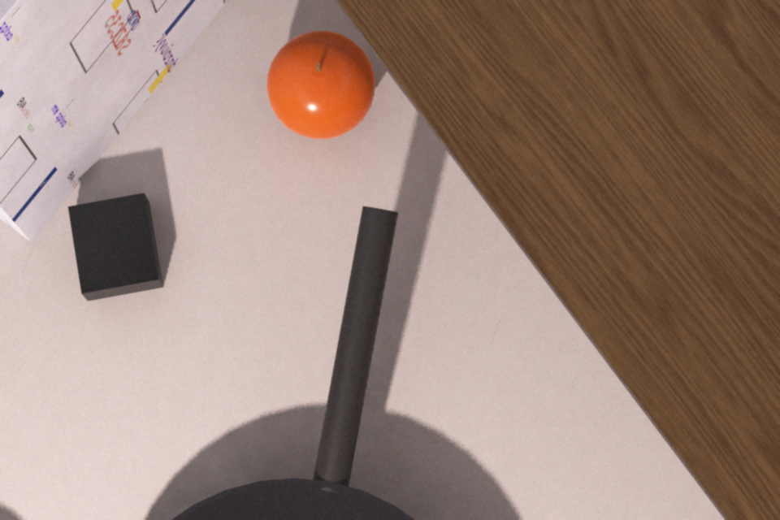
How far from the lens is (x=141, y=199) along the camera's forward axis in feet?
3.974

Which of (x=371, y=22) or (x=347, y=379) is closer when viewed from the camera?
(x=347, y=379)

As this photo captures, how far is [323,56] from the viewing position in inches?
46.89

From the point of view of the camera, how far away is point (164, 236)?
123.2cm

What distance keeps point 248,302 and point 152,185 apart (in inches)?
3.89

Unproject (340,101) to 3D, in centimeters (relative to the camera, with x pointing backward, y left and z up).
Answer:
(-119.1, 3.1, 9.8)

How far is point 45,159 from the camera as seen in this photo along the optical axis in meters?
1.151

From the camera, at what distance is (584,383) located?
1.211 m

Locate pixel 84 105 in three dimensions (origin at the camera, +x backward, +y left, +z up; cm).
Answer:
(-114.9, 18.2, 9.2)

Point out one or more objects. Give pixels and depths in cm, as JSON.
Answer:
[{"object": "block", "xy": [115, 247], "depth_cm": 120.5}]

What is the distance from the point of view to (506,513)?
3.920 ft

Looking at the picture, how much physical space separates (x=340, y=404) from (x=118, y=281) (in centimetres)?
16.4

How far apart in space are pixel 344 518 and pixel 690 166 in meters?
0.982

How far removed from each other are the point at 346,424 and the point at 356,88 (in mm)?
208

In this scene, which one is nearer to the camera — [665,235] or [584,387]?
[584,387]

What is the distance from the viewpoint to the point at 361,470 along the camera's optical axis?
3.939ft

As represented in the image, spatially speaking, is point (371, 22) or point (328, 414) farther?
point (371, 22)

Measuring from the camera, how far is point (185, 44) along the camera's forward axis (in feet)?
4.085
